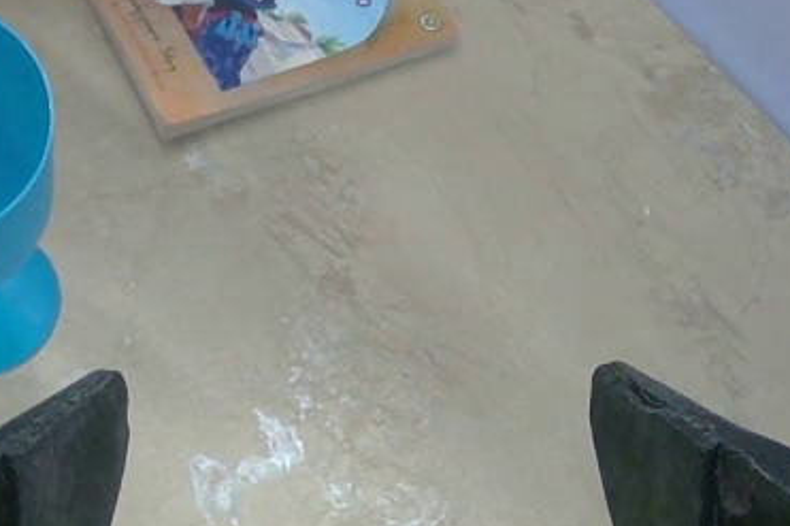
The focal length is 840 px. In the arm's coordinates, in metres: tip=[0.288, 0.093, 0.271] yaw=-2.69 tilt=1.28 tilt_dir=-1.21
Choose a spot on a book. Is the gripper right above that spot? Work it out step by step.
Book: at (237, 11)
Going straight down, the gripper lands at: (179, 521)
Gap right in the picture ≈ 0.009 m
Gap up in the picture ≈ 0.277 m
Picture right, in the arm's axes = (cos(yaw), sin(yaw)) = (cos(-2.69), sin(-2.69)) = (-0.900, -0.436)
Picture up, in the arm's axes = (-sin(yaw), cos(yaw)) = (0.436, -0.900)
Move = gap right × picture right + gap up × picture up = 0.009 × (-0.900, -0.436) + 0.277 × (0.436, -0.900) = (0.113, -0.253) m
Target = tip + move = (0.288, 0.093) + (0.113, -0.253) = (0.401, -0.160) m
Length of the move = √(0.113² + (-0.253)²) = 0.277 m
Lined up (within 0.02 m)? 0.277 ≥ 0.02, so no
